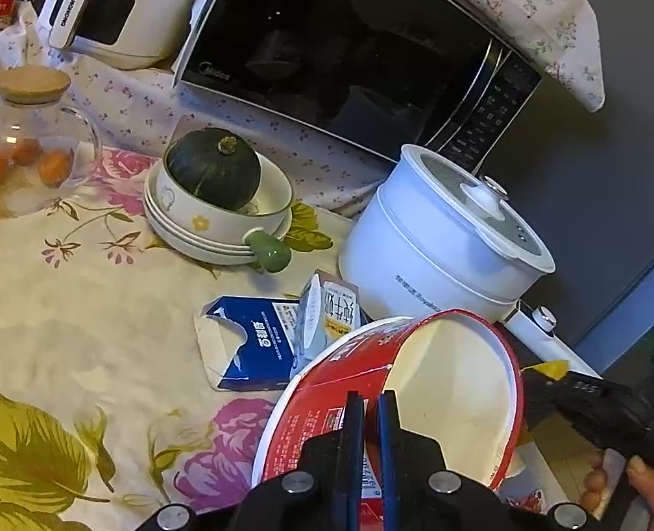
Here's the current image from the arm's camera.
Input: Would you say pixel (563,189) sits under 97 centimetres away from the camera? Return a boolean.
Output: True
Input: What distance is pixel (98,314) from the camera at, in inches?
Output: Roughly 11.7 inches from the viewpoint.
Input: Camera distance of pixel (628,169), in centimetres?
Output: 49.9 centimetres from the camera.
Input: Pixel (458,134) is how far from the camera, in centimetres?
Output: Around 54.0 centimetres.
